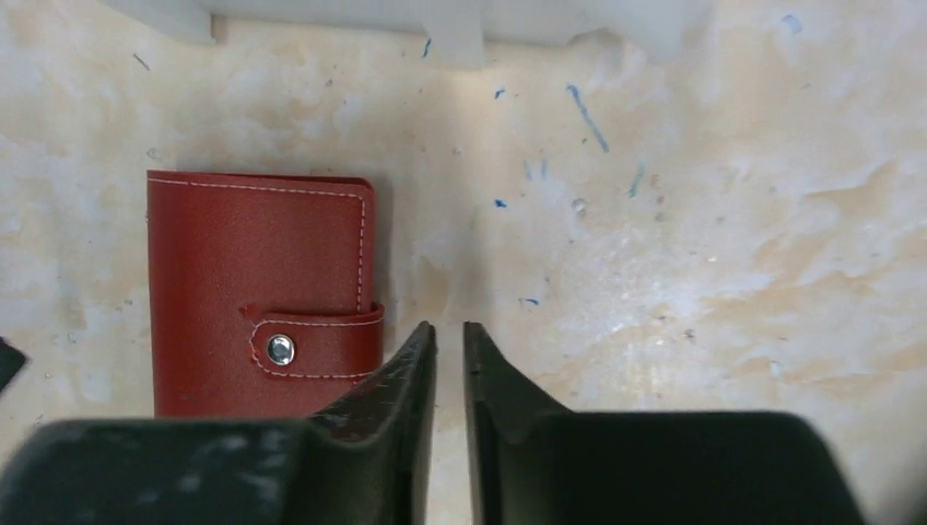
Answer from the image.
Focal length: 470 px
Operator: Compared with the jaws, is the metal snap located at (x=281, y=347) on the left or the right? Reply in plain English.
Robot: Relative to my fingers, the metal snap located at (x=281, y=347) is on my left.
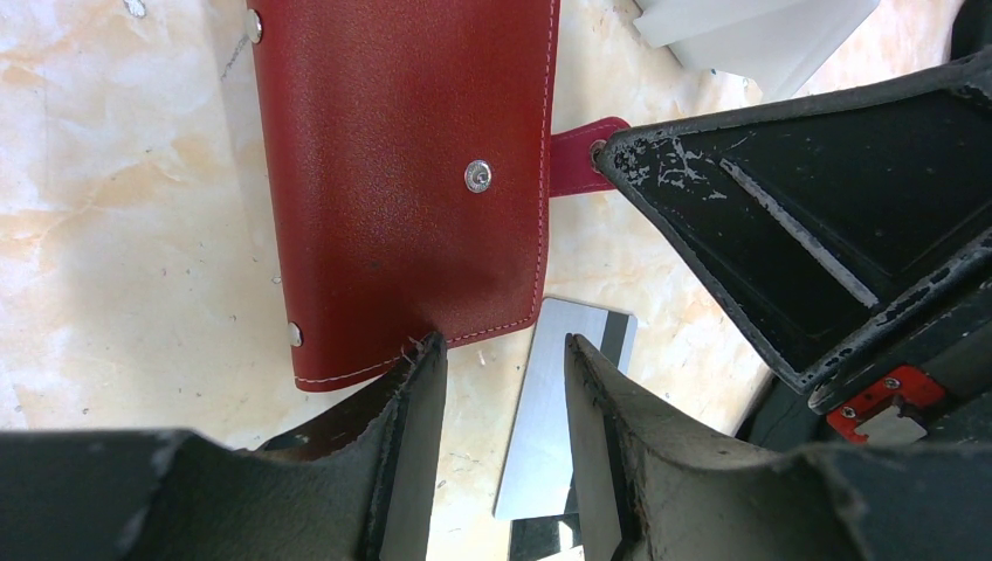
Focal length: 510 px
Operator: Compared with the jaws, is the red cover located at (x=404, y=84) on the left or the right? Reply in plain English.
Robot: Relative to my fingers, the red cover located at (x=404, y=84) is on my left.
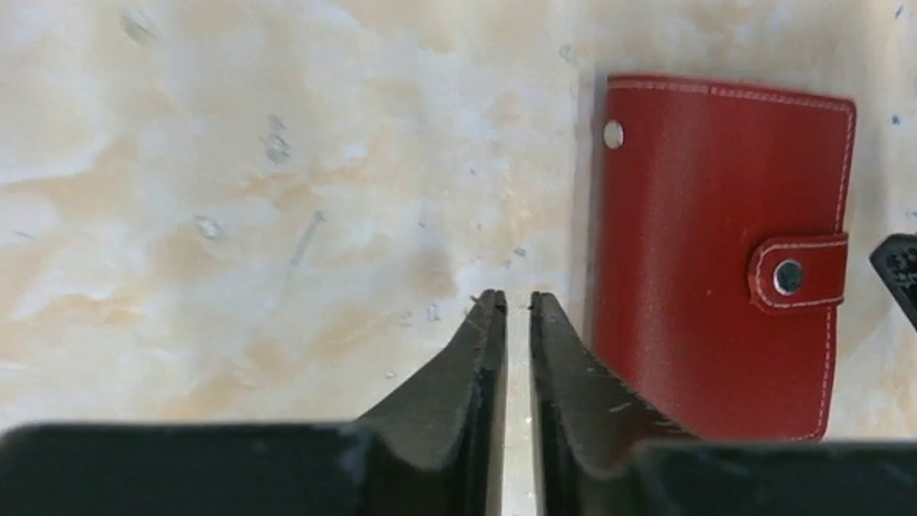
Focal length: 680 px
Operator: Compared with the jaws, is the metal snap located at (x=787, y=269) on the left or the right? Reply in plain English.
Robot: Relative to my fingers, the metal snap located at (x=787, y=269) is on my right.
